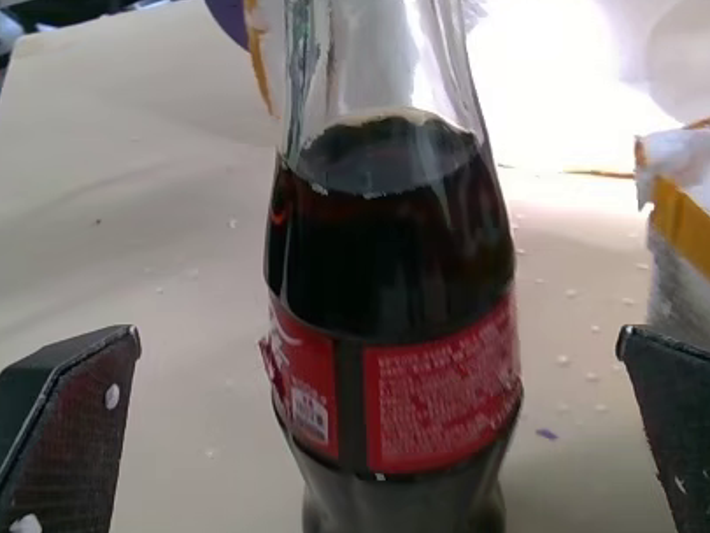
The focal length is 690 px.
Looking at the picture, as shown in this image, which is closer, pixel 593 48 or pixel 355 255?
pixel 355 255

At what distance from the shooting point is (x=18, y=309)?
316 millimetres

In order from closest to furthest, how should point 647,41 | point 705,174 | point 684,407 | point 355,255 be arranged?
point 684,407 < point 355,255 < point 705,174 < point 647,41

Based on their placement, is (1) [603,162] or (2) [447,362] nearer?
(2) [447,362]

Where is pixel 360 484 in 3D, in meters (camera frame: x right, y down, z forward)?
(0.001, 0.047, 0.146)

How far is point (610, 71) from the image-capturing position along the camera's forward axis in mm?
322

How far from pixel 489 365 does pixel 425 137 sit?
0.154 feet

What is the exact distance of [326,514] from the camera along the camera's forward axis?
0.570ft

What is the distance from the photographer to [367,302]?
125 mm

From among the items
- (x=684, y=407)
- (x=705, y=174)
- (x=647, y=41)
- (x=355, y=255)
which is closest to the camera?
(x=684, y=407)

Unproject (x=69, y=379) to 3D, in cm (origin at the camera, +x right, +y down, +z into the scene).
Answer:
(-3.1, 1.2, 7.2)

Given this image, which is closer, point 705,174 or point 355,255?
point 355,255

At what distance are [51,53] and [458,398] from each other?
572 mm

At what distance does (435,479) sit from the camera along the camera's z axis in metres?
0.145

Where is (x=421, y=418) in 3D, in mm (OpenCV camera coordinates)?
(13, 30, 135)

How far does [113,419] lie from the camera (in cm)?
8.7

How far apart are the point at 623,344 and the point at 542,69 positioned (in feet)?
0.817

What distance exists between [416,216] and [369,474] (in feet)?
0.186

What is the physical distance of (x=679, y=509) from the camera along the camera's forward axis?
0.295ft

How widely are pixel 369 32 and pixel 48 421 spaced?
79mm

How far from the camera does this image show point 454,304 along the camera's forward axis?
0.417ft

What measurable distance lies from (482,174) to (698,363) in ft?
0.171

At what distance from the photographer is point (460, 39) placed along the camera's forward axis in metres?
0.122
